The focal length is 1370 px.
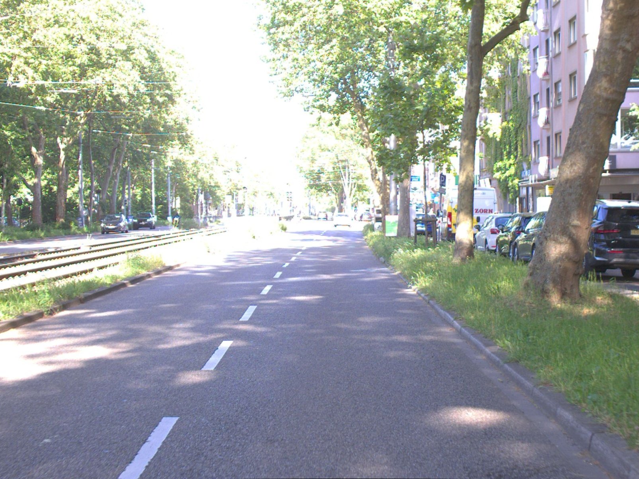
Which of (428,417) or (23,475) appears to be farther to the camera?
(428,417)

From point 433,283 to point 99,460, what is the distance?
56.7 feet

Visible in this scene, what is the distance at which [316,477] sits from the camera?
26.1 ft

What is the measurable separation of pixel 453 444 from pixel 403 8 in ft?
146

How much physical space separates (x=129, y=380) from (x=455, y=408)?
124 inches

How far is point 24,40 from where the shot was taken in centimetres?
6324

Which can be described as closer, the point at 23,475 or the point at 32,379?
the point at 23,475

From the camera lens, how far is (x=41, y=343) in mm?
15555

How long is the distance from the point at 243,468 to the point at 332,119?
68921mm

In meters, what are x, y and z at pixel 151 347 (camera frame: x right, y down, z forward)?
(-1.85, 1.18, 15.10)

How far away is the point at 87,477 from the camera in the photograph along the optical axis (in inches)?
310

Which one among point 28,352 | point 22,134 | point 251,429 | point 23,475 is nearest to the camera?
point 23,475

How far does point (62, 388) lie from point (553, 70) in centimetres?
6951

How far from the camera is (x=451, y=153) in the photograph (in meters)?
41.2

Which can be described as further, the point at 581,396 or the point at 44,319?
the point at 44,319

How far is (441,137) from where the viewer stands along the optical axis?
4276 centimetres

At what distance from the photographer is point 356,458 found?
334 inches

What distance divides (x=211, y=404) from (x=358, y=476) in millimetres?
3040

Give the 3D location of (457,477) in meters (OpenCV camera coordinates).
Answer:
(0.79, 1.36, 7.88)

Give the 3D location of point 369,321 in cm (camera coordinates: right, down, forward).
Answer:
(68, 112, 1884)

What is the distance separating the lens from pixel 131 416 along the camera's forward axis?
10120mm

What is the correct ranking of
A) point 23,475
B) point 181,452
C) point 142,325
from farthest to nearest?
point 142,325 → point 181,452 → point 23,475

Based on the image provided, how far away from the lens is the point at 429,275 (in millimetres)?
26697
